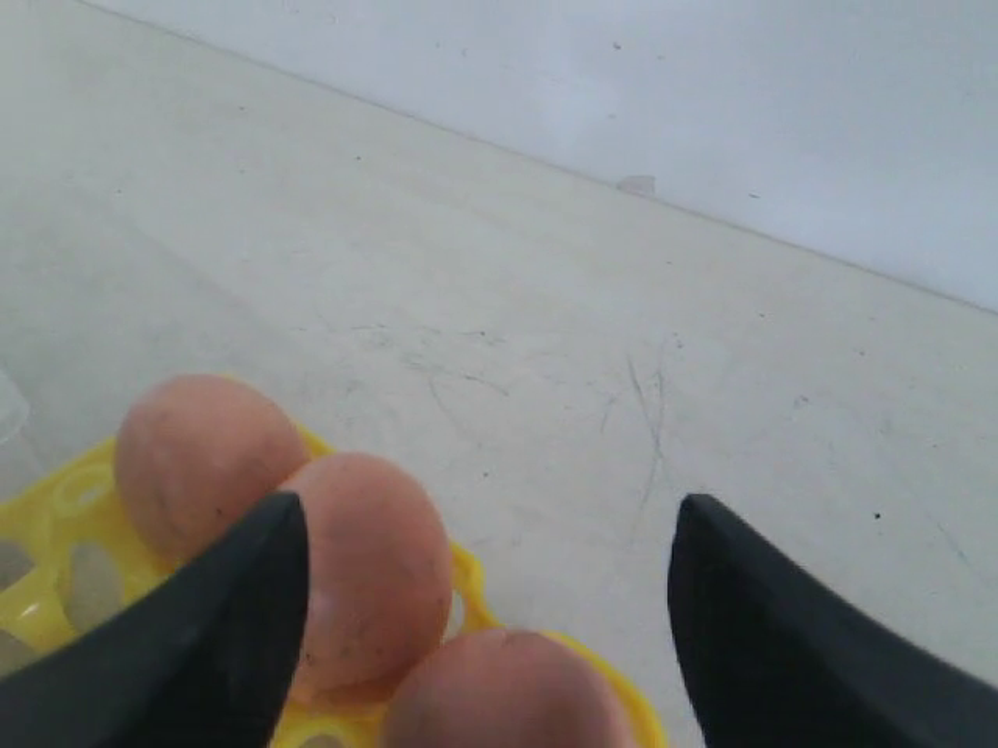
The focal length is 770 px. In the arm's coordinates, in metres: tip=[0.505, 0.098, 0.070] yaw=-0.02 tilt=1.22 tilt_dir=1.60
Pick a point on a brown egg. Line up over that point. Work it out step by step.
Brown egg: pixel (203, 448)
Where the gripper would land: (505, 615)
Gap right in the image ≈ -0.068 m
Gap up in the image ≈ 0.048 m
Image right, in the arm's axes = (cos(yaw), sin(yaw)) = (cos(-0.02), sin(-0.02)) = (1.000, -0.020)
Image up, in the arm's axes = (-sin(yaw), cos(yaw)) = (0.020, 1.000)
Move = gap right * image right + gap up * image up = -0.068 * (1.000, -0.020) + 0.048 * (0.020, 1.000) = (-0.067, 0.049) m
Target = tip + move = (0.505, 0.098) + (-0.067, 0.049) = (0.438, 0.147) m
Distance to move = sqrt((-0.067)^2 + 0.049^2) = 0.083 m
Lined up already (within 0.02 m)? 0.083 >= 0.02, so no
